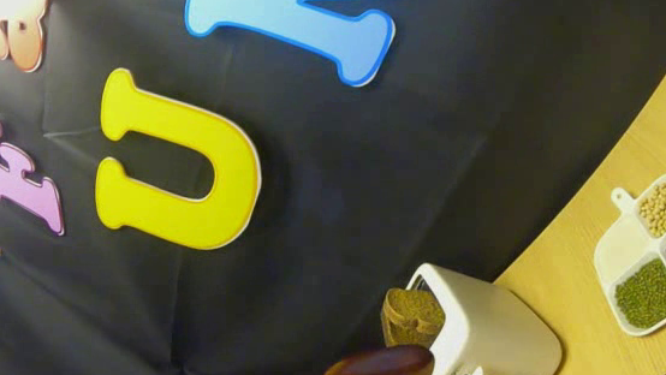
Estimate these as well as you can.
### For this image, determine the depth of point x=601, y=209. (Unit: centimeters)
About 42.5 cm

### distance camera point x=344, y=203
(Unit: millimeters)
About 584 mm

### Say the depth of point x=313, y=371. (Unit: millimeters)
About 782 mm

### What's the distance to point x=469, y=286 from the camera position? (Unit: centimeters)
About 47.2 cm

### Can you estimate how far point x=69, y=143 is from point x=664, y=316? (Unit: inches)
About 38.3 in

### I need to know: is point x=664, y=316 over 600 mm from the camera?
No

